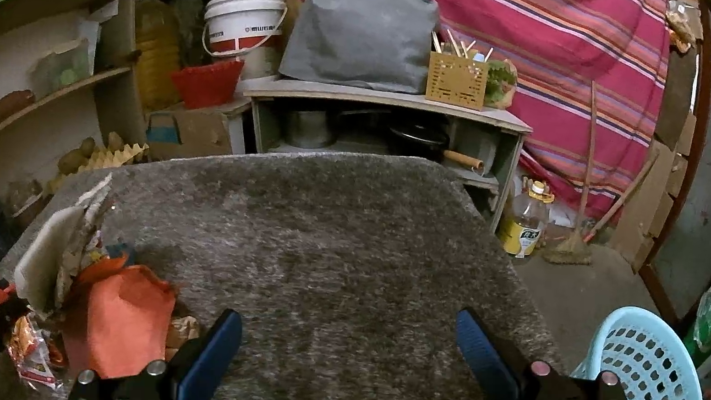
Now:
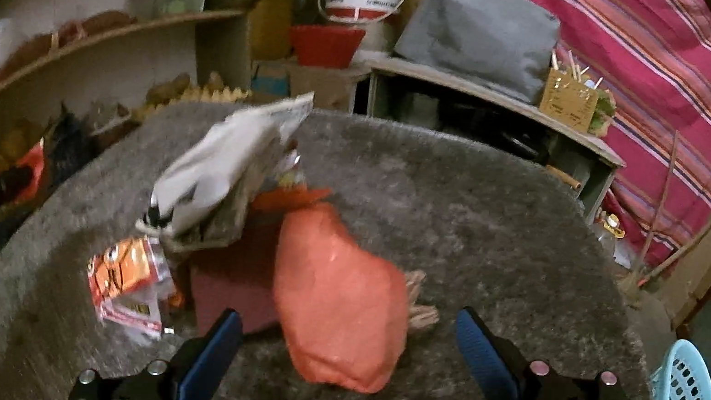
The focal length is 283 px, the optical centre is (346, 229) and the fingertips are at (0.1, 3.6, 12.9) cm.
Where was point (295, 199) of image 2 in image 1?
[104, 269]
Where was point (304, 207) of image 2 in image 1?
[113, 274]
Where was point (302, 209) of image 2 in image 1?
[111, 276]
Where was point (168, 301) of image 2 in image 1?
[52, 360]
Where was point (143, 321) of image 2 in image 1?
[44, 377]
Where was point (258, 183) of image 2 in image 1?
[74, 264]
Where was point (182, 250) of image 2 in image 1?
[46, 321]
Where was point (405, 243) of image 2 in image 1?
[222, 283]
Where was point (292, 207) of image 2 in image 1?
[103, 276]
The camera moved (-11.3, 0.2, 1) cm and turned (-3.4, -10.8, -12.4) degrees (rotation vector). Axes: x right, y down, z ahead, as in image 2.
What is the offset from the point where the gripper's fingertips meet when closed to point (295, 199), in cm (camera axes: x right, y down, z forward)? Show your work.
In image 1: (104, 269)
Lens distortion: too large to triangulate
Estimated depth ≈ 15.8 cm
Right of the camera = (x - centre x) · depth / focal length = (295 - 346) · 15.8 / 283 = -2.8 cm
Down from the camera = (y - centre y) · depth / focal length = (199 - 229) · 15.8 / 283 = -1.7 cm
Offset = (right, down, depth) - fingertips = (-2.8, -1.7, 15.8) - (0.1, 3.6, 12.9) = (-2.9, -5.3, 2.9) cm
Between the fingers? no
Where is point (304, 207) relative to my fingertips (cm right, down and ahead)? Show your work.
In image 1: (113, 274)
Lens distortion: too large to triangulate
Estimated depth ≈ 16.0 cm
Right of the camera = (x - centre x) · depth / focal length = (304 - 346) · 16.0 / 283 = -2.4 cm
Down from the camera = (y - centre y) · depth / focal length = (207 - 229) · 16.0 / 283 = -1.2 cm
Offset = (right, down, depth) - fingertips = (-2.4, -1.2, 16.0) - (0.1, 3.6, 12.9) = (-2.5, -4.8, 3.1) cm
Between the fingers? no
